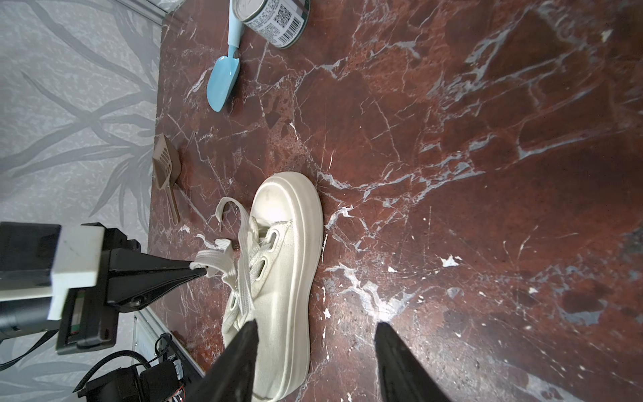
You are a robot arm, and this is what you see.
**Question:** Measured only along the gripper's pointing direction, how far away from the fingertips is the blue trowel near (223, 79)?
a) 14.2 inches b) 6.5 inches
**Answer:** a) 14.2 inches

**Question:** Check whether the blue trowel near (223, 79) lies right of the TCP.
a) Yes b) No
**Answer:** b) No

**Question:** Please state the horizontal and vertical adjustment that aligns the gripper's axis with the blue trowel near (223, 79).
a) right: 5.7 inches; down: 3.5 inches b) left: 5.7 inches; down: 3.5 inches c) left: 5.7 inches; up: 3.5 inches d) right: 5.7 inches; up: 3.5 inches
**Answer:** c) left: 5.7 inches; up: 3.5 inches

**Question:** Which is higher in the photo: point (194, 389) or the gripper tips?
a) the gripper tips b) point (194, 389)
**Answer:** a) the gripper tips

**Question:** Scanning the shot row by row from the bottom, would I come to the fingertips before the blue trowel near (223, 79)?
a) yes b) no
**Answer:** a) yes

